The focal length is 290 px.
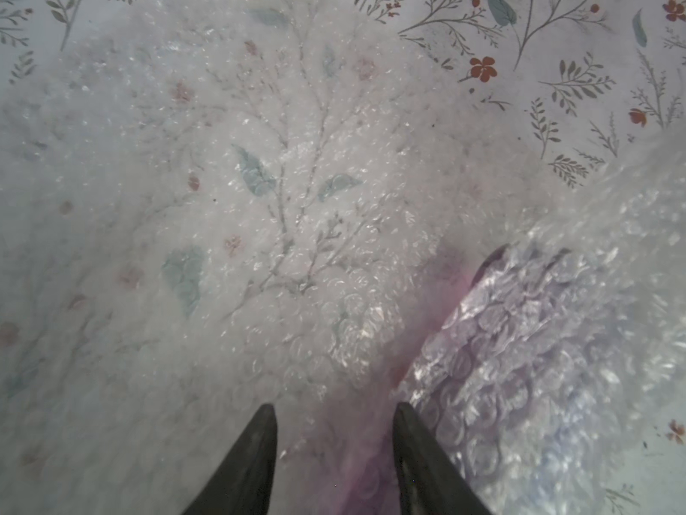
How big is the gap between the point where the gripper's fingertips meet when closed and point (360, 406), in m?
0.032

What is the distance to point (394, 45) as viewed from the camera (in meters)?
0.165

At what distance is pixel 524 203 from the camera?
0.502 ft

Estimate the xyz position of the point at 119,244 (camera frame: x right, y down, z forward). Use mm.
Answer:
(-101, -6, 129)

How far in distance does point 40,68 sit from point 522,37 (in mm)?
267

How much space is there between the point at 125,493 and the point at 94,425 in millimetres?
28

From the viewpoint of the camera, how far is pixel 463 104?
16.2cm

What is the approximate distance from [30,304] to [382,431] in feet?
0.519

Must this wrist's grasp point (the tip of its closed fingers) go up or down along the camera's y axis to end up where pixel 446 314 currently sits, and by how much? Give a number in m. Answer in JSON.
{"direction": "up", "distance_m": 0.025}

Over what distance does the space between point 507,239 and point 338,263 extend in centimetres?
8.8

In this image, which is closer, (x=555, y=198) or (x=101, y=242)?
(x=101, y=242)

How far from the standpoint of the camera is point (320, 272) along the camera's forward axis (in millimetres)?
135

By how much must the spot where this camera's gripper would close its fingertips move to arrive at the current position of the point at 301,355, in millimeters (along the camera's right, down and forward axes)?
(-17, -10, 31)

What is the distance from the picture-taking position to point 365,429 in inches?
4.83

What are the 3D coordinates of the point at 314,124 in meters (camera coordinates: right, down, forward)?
(-0.015, -0.065, 0.150)

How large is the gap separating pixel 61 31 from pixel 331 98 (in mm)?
144

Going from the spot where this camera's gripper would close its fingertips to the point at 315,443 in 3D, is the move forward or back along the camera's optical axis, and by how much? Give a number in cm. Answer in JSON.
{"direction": "forward", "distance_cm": 2.4}

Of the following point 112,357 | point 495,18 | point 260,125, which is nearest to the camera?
point 112,357

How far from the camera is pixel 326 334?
0.129 m

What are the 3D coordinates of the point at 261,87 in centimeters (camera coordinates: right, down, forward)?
(-4.3, -8.4, 15.1)

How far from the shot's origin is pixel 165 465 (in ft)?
0.374

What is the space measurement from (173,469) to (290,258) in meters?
0.091

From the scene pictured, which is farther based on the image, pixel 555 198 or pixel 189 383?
pixel 555 198

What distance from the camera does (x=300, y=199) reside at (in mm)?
141

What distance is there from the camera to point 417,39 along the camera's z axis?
168 millimetres

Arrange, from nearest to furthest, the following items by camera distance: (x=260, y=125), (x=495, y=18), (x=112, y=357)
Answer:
(x=112, y=357) < (x=260, y=125) < (x=495, y=18)
